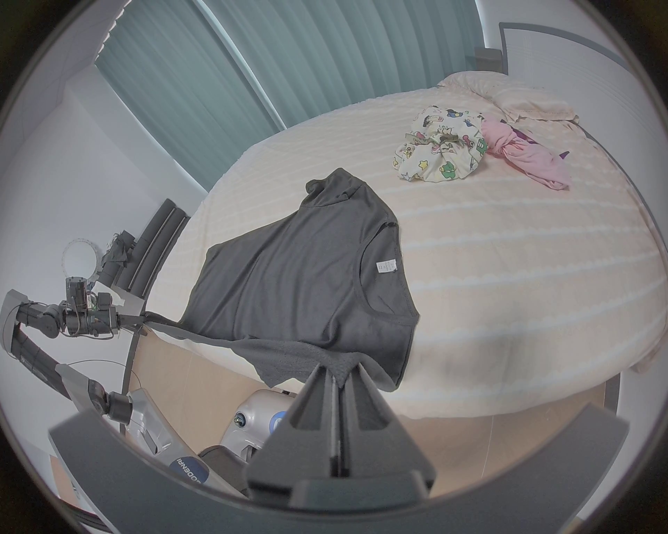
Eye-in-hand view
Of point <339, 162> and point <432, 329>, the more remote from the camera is point <339, 162>.
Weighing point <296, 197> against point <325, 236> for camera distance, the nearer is point <325, 236>.
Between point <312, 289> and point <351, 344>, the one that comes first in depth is point <351, 344>.
